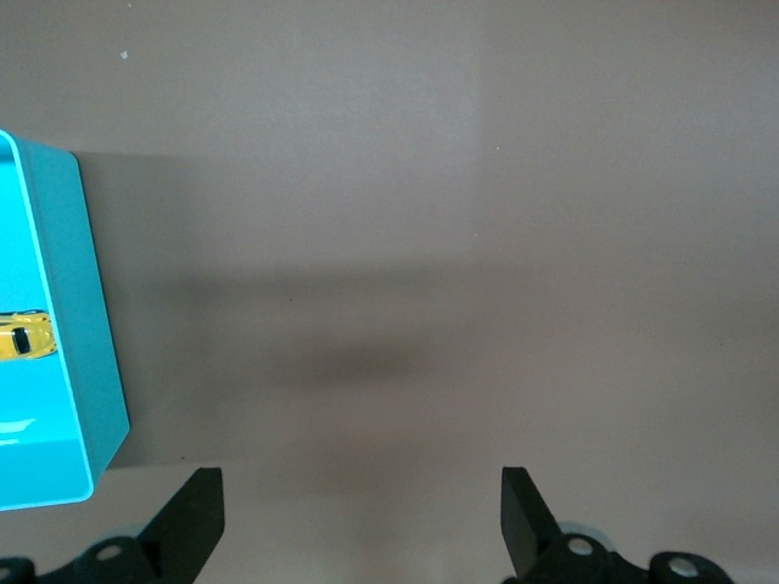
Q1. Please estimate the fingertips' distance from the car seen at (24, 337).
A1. Approx. 44.3 centimeters

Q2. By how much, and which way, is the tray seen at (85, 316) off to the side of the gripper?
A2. Left 27.4 centimeters

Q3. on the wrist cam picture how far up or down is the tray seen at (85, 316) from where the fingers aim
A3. Up 2.0 centimeters

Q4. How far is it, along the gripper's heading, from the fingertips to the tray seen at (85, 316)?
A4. Approx. 27.0 centimeters

